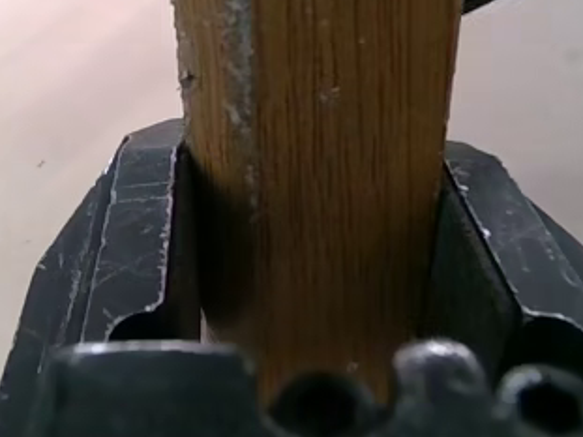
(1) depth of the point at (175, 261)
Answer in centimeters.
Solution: Looks like 6.9cm.
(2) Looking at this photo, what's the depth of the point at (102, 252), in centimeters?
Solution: Roughly 6.9cm from the viewpoint.
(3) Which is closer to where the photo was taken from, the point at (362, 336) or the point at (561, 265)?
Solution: The closer one is the point at (561, 265).
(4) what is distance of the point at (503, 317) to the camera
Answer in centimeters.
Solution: Looks like 6.7cm.
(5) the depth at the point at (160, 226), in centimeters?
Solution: It's roughly 7.2cm from the lens.
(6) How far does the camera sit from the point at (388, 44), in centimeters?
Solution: It's roughly 7.2cm from the lens.
